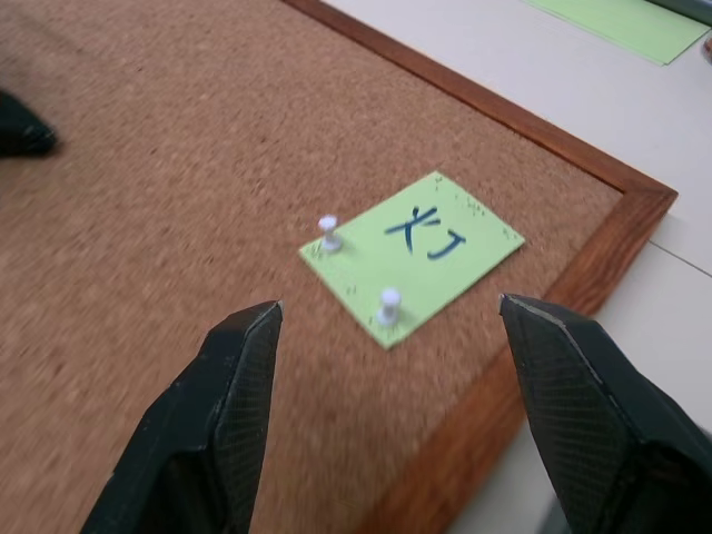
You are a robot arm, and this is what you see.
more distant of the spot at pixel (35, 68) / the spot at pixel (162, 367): spot at pixel (35, 68)
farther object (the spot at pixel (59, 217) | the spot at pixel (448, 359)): spot at pixel (59, 217)
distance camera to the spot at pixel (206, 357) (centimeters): 7.4
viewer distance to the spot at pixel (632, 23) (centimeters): 33.0
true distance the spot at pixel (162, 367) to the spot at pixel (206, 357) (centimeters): 6.7
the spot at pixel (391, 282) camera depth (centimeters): 15.6
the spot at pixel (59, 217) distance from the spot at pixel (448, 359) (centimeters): 14.9
